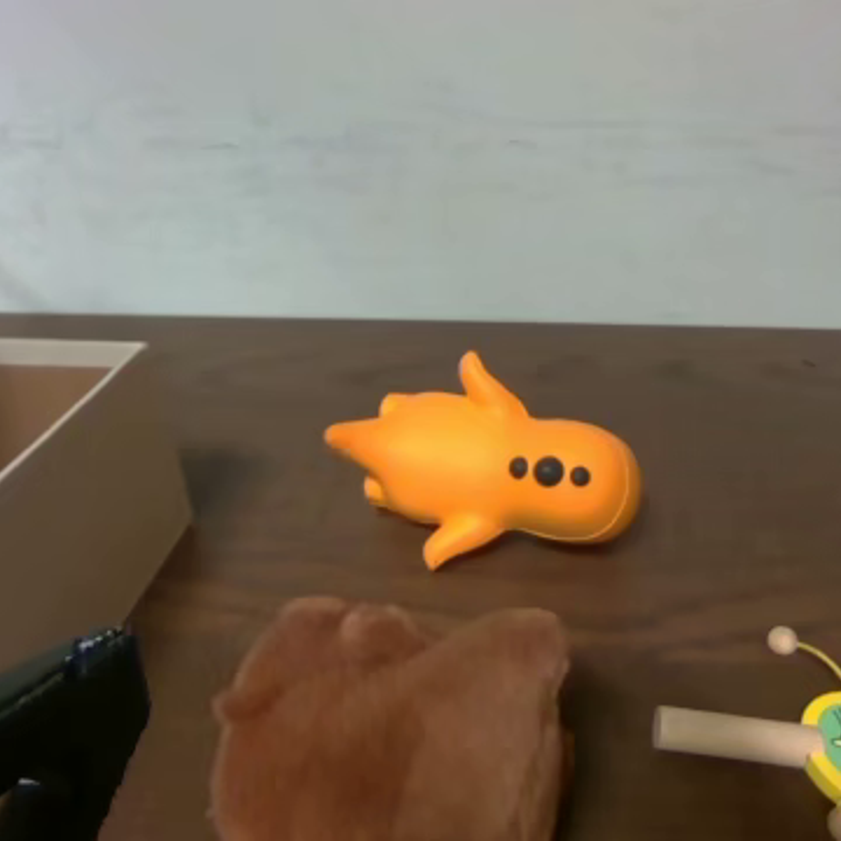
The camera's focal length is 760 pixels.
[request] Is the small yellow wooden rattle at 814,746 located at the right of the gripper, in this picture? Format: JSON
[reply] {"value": true}
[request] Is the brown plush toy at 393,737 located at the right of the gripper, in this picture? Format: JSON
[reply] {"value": false}
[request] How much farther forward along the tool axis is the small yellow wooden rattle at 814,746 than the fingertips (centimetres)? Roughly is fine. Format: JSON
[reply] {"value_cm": 12}
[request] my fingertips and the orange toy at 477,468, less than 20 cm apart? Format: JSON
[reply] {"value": false}
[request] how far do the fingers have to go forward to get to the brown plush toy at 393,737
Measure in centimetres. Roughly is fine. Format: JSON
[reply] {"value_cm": 8}
